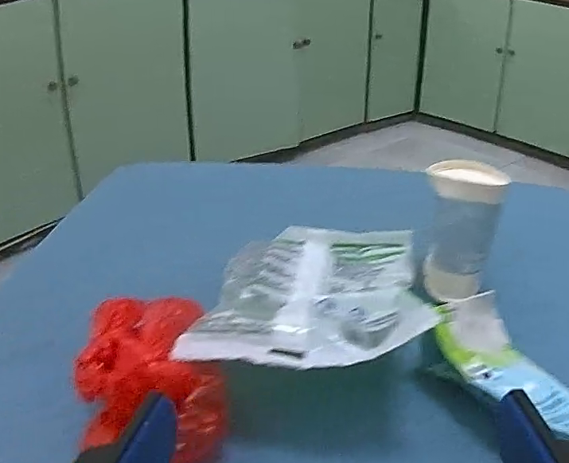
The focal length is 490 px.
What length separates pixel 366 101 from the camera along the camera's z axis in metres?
2.246

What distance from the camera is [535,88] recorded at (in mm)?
1992

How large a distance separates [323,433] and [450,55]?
243.4 centimetres

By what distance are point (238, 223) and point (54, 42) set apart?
1180 millimetres

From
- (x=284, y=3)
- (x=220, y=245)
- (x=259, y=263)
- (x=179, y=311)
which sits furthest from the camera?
(x=284, y=3)

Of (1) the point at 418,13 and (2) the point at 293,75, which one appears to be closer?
(2) the point at 293,75

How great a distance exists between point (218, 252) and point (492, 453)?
0.235 m

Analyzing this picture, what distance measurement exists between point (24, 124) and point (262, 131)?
91.7 cm

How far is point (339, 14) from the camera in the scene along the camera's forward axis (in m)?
1.914

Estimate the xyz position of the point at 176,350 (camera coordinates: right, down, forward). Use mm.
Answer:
(-48, 51, 208)

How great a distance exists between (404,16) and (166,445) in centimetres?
245.9

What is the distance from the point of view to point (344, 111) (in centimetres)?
215.4

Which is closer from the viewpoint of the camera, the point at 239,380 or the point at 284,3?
the point at 239,380

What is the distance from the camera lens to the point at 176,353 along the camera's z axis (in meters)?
0.207

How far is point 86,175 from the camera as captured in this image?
1.461 m

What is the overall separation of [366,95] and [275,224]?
1.981 meters

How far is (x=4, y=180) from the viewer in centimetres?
127.2

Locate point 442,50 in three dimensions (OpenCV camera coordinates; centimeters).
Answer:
(78.4, -94.5, 230.8)

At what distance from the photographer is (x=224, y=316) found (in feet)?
0.747

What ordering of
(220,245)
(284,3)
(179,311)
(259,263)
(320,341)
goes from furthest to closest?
(284,3), (220,245), (259,263), (179,311), (320,341)

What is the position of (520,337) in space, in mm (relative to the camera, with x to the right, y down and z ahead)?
(141, 63, 266)

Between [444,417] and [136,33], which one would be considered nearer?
[444,417]

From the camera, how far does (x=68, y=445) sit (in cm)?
20.4
